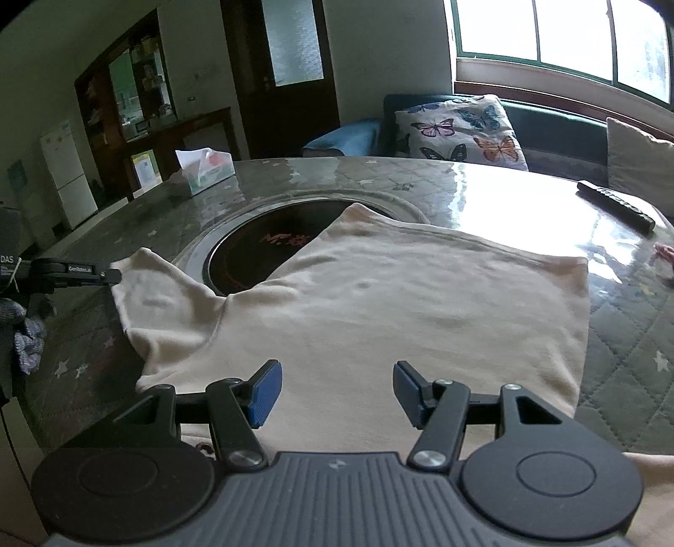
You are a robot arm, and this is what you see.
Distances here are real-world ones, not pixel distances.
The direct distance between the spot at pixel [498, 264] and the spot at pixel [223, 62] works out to 262.8 centimeters.
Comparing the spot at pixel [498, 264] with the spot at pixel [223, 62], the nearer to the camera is the spot at pixel [498, 264].
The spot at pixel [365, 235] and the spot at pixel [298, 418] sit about 22.6 centimeters from each other.
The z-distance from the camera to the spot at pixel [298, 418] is 16.7 centimeters.
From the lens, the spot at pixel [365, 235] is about 34.1 centimeters away.
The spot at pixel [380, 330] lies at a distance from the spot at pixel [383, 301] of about 3.3 centimeters.
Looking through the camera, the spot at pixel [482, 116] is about 126.4 centimeters away.
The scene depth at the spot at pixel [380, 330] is 22.4 centimeters.
